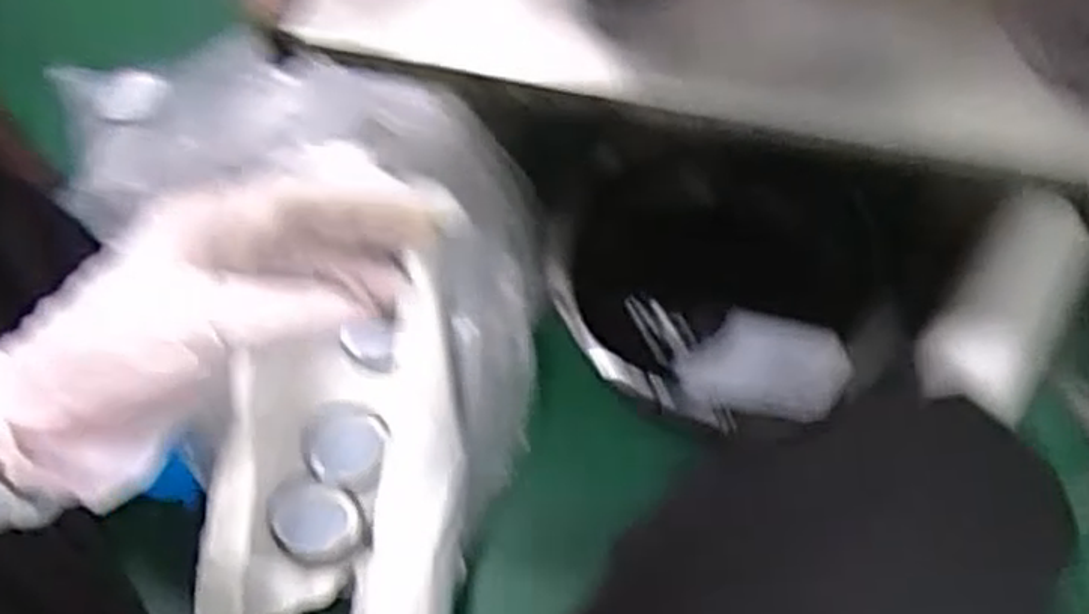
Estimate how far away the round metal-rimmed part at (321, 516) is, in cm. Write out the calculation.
Endpoints: (268, 520), (364, 520)
Physical size ≈ 7.1 cm
Size in the image = 364 − 268 = 96 px
Focal length ≈ 1060 px
Depth = focal length × physical size ÷ size in the image = 1060 × 7.1 ÷ 96 = 78.4 cm
